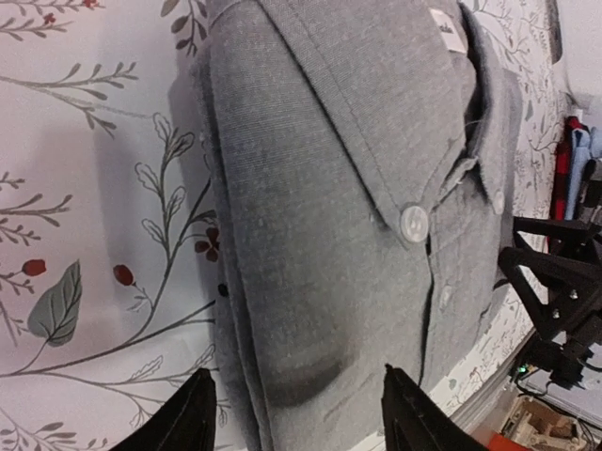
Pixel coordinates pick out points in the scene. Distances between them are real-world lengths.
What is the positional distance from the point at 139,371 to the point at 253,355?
0.157 feet

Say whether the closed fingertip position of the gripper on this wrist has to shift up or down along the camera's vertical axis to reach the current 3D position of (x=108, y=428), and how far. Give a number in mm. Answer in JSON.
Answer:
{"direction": "down", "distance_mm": 34}

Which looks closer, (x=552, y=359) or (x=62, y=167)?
(x=62, y=167)

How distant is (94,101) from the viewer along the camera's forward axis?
3.07 inches

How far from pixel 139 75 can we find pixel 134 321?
8.2cm

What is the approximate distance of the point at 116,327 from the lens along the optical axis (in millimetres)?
95

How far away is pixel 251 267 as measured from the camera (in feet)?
0.29

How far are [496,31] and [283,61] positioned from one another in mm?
231

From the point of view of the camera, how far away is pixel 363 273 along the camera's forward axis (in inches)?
4.25

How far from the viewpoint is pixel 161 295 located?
10.3 centimetres

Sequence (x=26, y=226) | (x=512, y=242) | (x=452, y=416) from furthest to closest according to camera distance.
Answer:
(x=452, y=416)
(x=512, y=242)
(x=26, y=226)

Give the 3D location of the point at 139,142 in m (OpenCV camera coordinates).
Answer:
(-0.049, -0.024, 0.089)

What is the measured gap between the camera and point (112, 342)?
9.5 centimetres

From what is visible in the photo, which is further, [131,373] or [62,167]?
[131,373]

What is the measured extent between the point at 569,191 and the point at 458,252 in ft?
1.19

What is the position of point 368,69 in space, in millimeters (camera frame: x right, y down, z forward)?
(22, -47, 90)

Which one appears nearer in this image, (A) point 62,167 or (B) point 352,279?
(A) point 62,167

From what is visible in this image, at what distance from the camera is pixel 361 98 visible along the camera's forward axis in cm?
9.1

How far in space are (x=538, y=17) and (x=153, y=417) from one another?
1.577 feet

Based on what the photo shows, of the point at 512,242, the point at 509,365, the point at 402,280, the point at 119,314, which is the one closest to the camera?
the point at 119,314

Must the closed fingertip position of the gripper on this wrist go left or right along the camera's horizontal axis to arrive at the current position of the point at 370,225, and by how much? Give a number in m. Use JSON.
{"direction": "right", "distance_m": 0.023}

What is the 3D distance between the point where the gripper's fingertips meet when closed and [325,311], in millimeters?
25

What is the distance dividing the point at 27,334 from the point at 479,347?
37.5 cm

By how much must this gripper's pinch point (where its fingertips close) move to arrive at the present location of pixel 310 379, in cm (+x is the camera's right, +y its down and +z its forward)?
(0.4, 0.6, 1.3)

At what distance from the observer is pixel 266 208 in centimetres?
8.6

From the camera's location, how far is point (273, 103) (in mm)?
80

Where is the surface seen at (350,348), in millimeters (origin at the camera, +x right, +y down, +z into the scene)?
(20, 48, 114)
